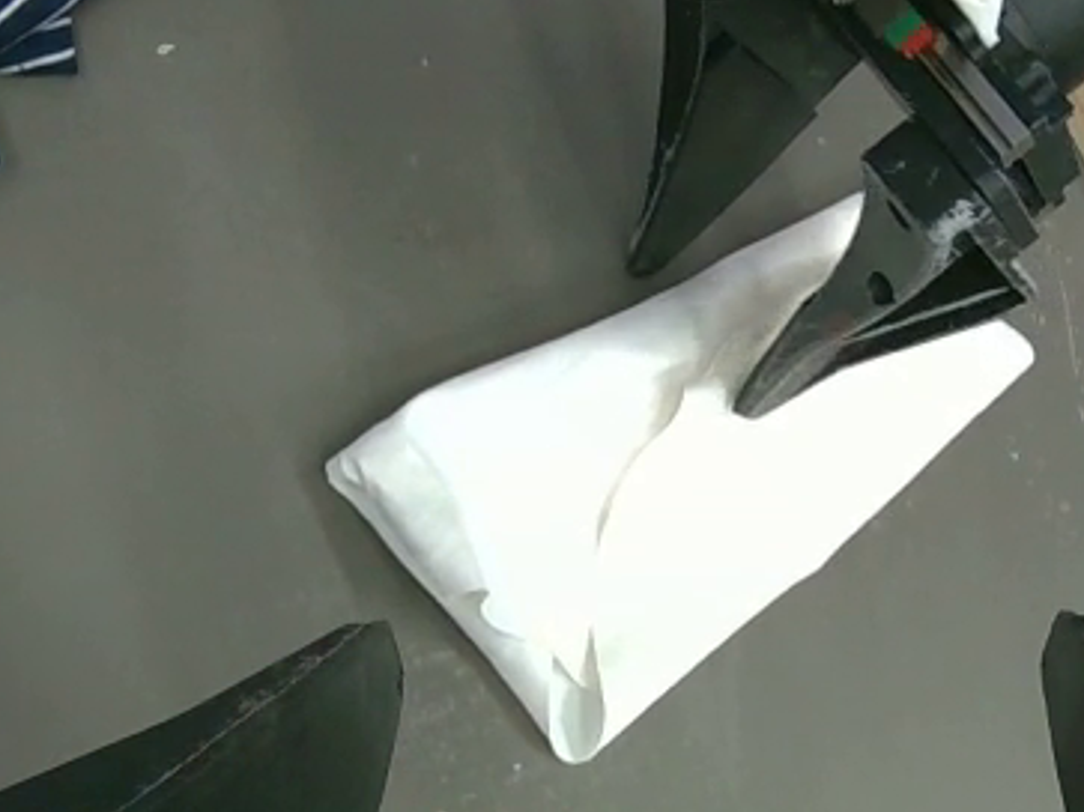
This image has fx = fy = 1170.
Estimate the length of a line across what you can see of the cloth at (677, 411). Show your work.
Physical size ≈ 9.2 cm
Endpoints: (604, 323), (810, 571)
Size in the image = √((810 − 604)² + (571 − 323)²) = 322 px
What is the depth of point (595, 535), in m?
0.301
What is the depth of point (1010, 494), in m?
0.396
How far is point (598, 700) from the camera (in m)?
0.285
